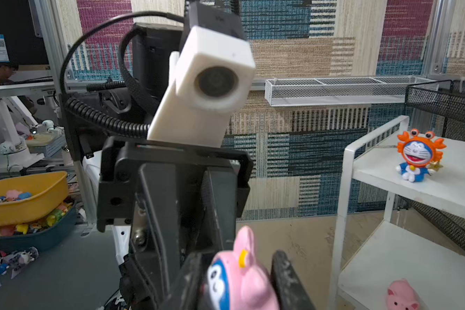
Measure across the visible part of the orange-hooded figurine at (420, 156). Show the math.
Actual size ≈ 4.5 cm
Edge pixels: (419, 181), (422, 136)
Size in pixels = √((422 − 419)² + (181 − 136)²) = 45 px
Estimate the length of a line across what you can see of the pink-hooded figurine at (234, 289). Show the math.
Actual size ≈ 2.1 cm
Edge pixels: (209, 299), (268, 277)
Size in pixels = √((268 − 209)² + (299 − 277)²) = 63 px
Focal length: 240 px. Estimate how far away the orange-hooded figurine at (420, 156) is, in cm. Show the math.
Distance = focal length × actual size ÷ size in pixels = 240 × 4.5 ÷ 45 = 24.0 cm
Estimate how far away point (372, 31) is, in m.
0.658
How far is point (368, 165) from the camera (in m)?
0.286
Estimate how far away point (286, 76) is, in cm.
67.9
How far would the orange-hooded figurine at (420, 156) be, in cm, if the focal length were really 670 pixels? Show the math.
Distance = focal length × actual size ÷ size in pixels = 670 × 4.5 ÷ 45 = 67.0 cm
